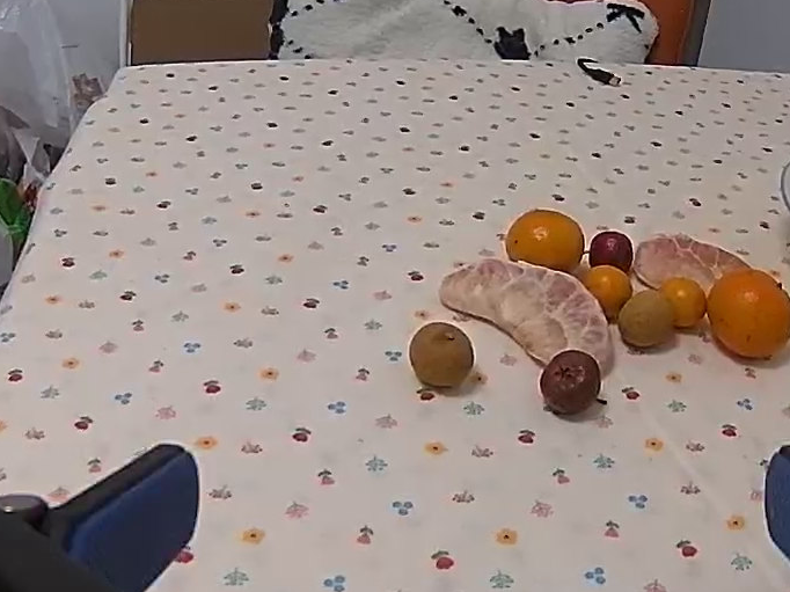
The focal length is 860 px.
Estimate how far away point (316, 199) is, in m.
0.48
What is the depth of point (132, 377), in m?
0.34
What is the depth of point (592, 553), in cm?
29.3
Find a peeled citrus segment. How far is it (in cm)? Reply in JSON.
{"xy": [549, 313], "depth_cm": 38.9}
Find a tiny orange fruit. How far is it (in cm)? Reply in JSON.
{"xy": [748, 307], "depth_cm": 38.6}
